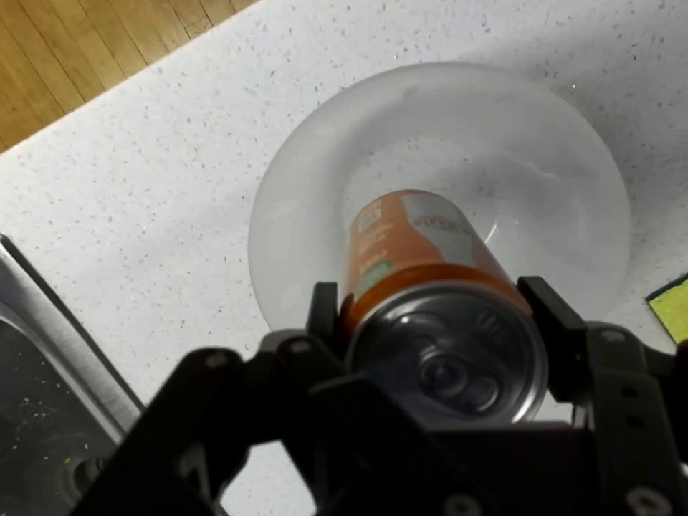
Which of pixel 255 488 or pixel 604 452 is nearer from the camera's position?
pixel 604 452

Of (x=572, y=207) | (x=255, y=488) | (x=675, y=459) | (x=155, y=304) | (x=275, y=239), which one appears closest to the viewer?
(x=675, y=459)

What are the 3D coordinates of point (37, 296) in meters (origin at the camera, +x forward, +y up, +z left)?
(0.392, -0.029, 0.232)

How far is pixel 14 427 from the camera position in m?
0.611

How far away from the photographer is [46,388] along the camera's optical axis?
58.6cm

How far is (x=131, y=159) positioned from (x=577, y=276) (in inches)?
11.53

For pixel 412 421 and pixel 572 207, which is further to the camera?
pixel 572 207

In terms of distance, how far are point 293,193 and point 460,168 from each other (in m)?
0.118

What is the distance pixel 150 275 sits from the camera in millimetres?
382

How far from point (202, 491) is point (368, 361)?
0.176 feet

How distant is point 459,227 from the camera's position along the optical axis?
16.9 centimetres

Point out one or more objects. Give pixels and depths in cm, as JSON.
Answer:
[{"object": "can", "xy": [416, 240], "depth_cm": 15.4}, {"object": "bowl", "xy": [441, 115], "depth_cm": 33.6}]

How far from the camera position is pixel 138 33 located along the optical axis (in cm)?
115.9

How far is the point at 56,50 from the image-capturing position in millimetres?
1178

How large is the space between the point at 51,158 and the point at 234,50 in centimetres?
14.6

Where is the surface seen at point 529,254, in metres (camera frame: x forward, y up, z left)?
(0.352, 0.003, -0.123)

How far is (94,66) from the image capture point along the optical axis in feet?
3.900

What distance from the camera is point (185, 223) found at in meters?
0.366
